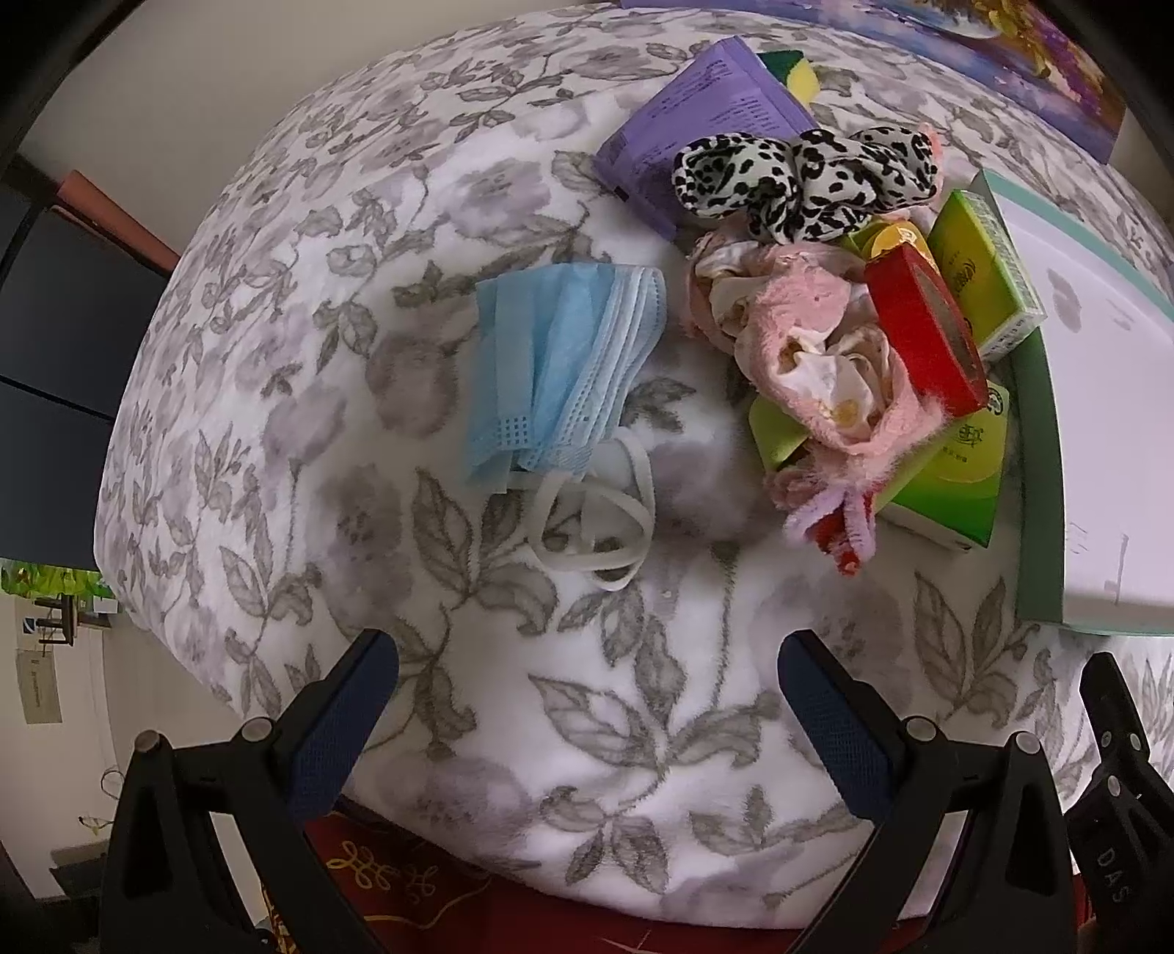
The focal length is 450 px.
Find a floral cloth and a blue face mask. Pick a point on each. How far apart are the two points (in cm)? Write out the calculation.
Floral cloth: at (613, 750), depth ~ 14.6 cm
Blue face mask: at (569, 336), depth ~ 15.1 cm
Offset in the image plane ~ 14.9 cm
Depth offset = 15.1 - 14.6 = 0.5 cm
Total distance = sqrt(offset in the image plane**2 + depth offset**2) = sqrt(14.9**2 + 0.5**2) = 14.9 cm
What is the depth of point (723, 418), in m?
0.158
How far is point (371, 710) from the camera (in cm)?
8.8
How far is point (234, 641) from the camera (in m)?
0.194
